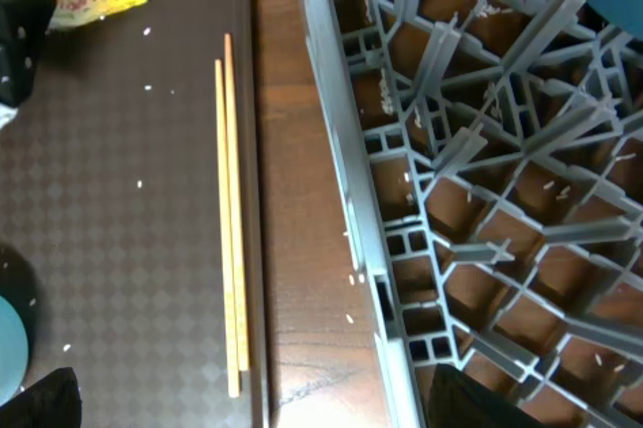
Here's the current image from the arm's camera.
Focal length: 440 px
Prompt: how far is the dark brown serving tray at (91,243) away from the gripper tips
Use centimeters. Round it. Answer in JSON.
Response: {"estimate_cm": 28}

